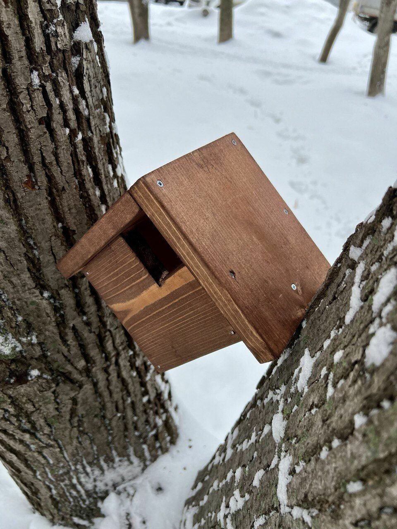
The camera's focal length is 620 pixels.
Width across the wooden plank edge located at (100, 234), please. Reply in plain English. roughly 0.9 in
